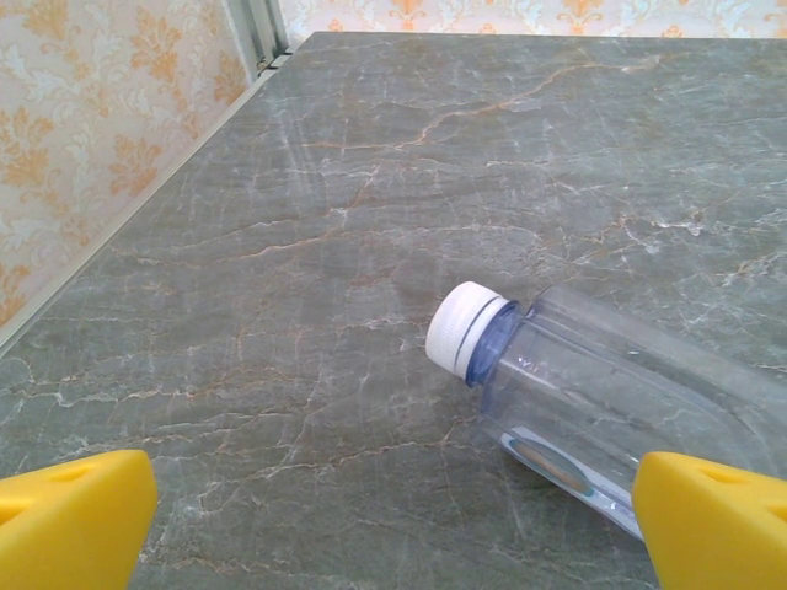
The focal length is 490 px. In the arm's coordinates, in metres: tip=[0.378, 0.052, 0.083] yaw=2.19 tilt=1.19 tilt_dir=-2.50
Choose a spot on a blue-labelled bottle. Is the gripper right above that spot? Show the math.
Blue-labelled bottle: pixel (592, 390)
Where the gripper would land: (413, 569)
Error right in the image: about 0.051 m
Error up in the image: about 0.031 m
Image right, in the arm's axes = (cos(yaw), sin(yaw)) = (cos(2.19), sin(2.19)) = (-0.580, 0.814)
Image up, in the arm's axes = (-sin(yaw), cos(yaw)) = (-0.814, -0.580)
Move = error right * image right + error up * image up = 0.051 * (-0.580, 0.814) + 0.031 * (-0.814, -0.580) = (-0.055, 0.024) m
Goal = tip + move = (0.378, 0.052) + (-0.055, 0.024) = (0.323, 0.076) m
Distance to move = sqrt((-0.055)^2 + 0.024^2) = 0.060 m
Lined up (within 0.02 m)? 0.060 >= 0.02, so no
